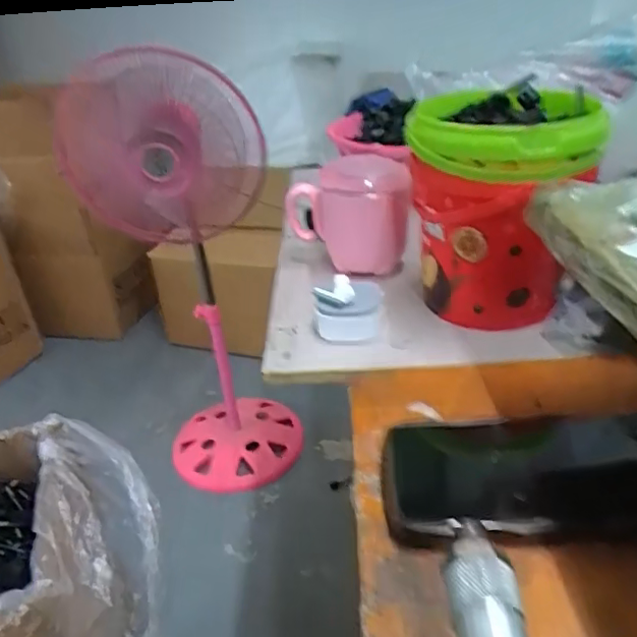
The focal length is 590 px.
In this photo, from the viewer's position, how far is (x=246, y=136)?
1.02 meters

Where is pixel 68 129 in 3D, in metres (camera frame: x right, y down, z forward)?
(-0.456, -0.344, 1.069)

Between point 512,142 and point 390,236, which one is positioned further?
point 390,236

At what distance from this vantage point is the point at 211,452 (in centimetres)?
133.8

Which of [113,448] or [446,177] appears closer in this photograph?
[446,177]

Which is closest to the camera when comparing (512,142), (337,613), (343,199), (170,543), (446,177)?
(512,142)

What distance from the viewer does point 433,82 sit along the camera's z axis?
55.1 cm

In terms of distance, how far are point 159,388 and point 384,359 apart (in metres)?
1.46

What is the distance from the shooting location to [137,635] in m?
0.78

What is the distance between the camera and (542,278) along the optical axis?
16.53 inches

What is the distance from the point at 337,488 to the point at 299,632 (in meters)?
0.29

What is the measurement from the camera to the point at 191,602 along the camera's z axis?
1.08 meters

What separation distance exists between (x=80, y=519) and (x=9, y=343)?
3.825ft

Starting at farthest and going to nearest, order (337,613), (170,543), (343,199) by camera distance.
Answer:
(170,543)
(337,613)
(343,199)

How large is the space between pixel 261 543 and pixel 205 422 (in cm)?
34.3

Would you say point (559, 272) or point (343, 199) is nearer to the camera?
point (559, 272)

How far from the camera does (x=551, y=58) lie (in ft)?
2.08

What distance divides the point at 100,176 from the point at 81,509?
597mm

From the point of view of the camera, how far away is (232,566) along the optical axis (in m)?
1.14

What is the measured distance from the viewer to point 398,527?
0.960 feet

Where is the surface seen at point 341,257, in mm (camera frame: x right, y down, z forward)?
(24, -63, 605)

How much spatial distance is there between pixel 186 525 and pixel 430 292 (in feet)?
3.13

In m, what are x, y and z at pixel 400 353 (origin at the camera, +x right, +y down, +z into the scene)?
(0.061, 0.026, 0.439)
